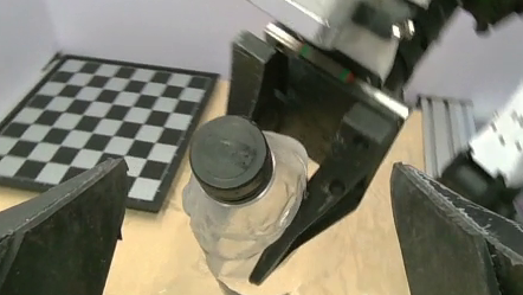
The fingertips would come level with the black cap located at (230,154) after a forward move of 0.6 in.
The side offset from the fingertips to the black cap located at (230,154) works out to 0.4 in left.
